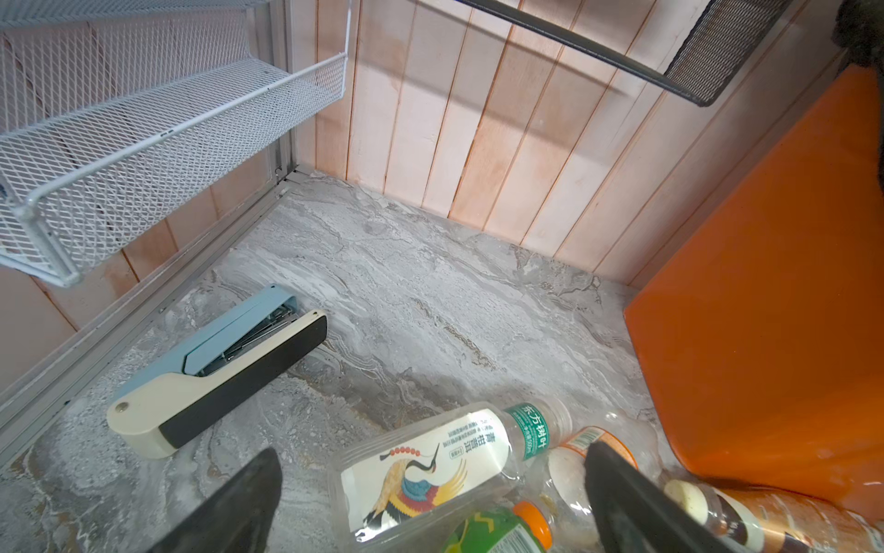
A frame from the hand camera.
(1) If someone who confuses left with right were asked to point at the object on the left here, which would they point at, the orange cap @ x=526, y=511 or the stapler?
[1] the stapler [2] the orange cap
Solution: 2
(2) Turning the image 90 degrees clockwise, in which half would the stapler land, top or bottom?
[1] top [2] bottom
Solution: 1
